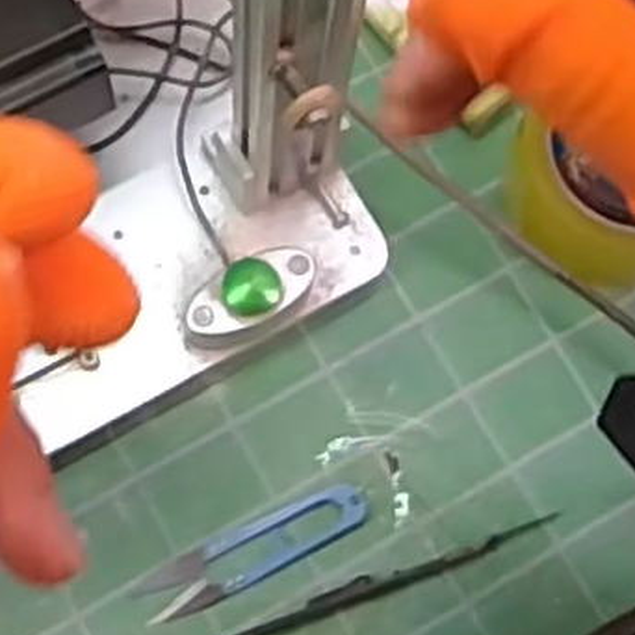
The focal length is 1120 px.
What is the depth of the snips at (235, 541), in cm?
47.3
